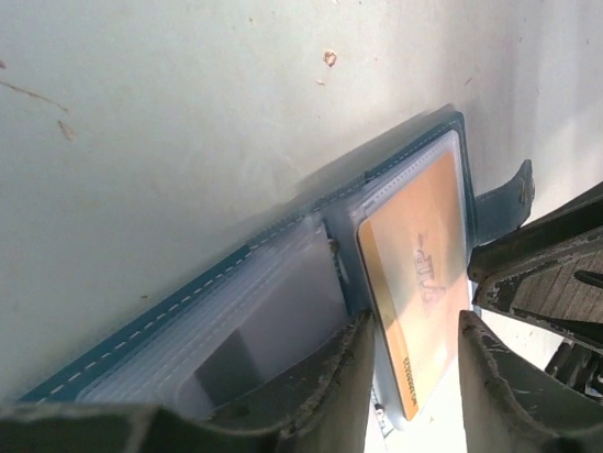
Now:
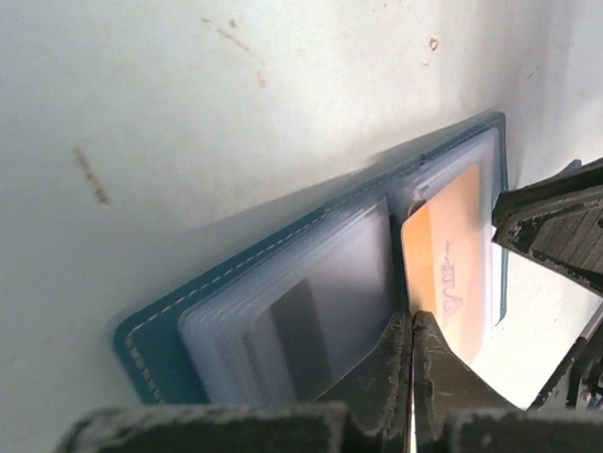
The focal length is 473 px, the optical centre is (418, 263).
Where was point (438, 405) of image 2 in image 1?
on the gripper
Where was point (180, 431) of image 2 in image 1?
on the gripper
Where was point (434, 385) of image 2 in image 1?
on the gripper
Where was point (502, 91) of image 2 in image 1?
[433, 101]
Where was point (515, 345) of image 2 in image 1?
hidden
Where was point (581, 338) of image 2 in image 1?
[563, 344]
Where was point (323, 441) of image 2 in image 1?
on the gripper
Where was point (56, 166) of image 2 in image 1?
out of view
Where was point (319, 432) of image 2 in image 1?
on the gripper
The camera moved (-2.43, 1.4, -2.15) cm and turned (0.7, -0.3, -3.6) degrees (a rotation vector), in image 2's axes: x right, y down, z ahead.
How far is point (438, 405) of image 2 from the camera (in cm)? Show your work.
In image 1: it moves with the camera, so can't triangulate
Depth by eye ≈ 7.7 cm
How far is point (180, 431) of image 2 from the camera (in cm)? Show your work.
In image 1: it moves with the camera, so can't triangulate
Depth by eye ≈ 3.3 cm
